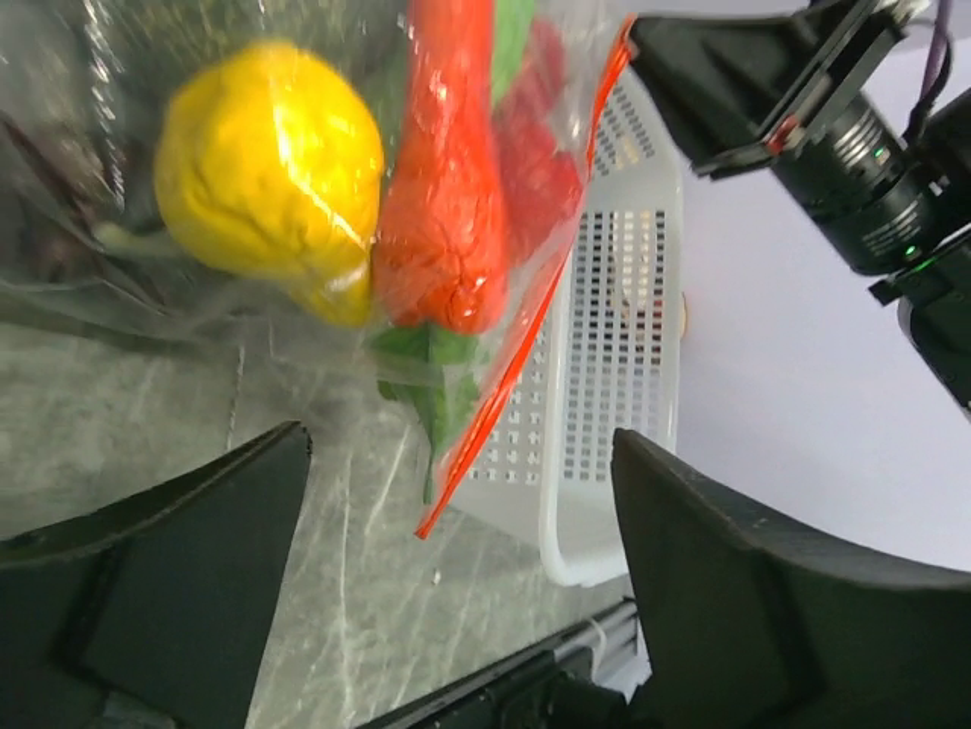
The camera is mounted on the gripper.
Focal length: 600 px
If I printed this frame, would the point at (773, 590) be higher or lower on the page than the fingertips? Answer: The point at (773, 590) is lower in the frame.
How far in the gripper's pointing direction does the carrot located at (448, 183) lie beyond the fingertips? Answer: About 6.3 centimetres, forward only.
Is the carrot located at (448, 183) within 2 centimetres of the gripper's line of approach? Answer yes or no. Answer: No.
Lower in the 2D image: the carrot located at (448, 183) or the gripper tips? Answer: The gripper tips are lower in the 2D image.
